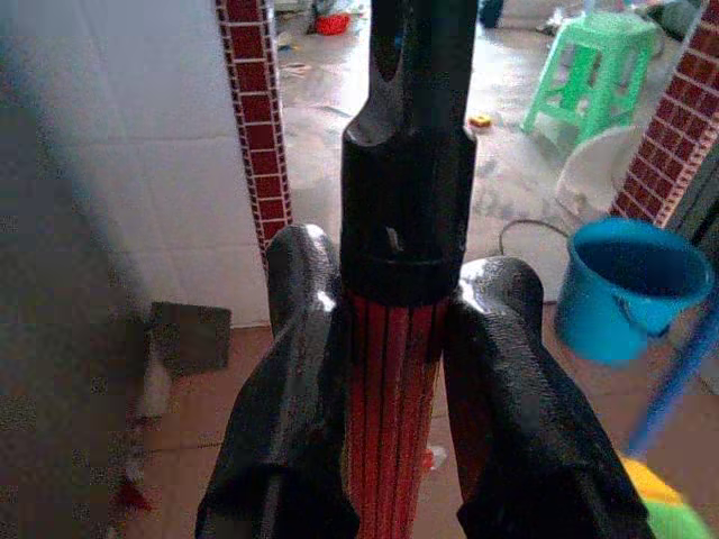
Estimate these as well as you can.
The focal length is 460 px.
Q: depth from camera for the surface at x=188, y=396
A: 902 millimetres.
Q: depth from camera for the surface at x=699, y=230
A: 1046 millimetres.
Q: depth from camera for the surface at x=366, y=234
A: 76 millimetres.
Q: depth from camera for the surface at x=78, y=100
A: 681 millimetres.
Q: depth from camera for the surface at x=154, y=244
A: 859 millimetres.
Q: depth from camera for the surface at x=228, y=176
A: 784 millimetres.
